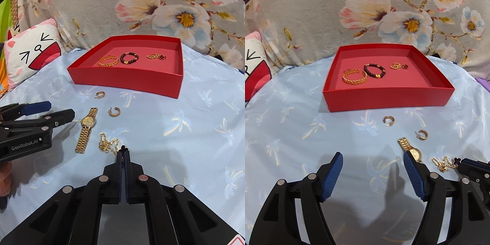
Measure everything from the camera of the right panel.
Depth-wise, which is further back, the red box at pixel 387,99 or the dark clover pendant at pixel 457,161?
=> the red box
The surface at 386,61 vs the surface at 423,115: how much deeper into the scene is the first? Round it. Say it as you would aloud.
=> thirteen centimetres
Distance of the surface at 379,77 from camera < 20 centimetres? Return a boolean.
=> false
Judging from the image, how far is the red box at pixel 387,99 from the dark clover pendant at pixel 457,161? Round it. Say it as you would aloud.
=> fifteen centimetres
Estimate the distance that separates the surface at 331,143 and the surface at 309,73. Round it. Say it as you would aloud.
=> twenty-seven centimetres
